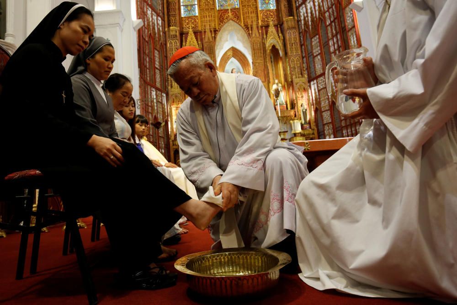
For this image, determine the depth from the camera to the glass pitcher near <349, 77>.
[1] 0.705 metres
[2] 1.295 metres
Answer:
[2]
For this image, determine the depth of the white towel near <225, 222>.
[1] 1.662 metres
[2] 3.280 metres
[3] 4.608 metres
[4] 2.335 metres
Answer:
[1]
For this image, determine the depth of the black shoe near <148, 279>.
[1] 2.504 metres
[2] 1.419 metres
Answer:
[2]
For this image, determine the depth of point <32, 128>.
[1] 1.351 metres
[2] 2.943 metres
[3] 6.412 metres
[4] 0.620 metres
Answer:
[1]
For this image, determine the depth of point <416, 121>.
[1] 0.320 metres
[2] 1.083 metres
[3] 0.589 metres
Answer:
[2]
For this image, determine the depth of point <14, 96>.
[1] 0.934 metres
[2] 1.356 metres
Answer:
[2]
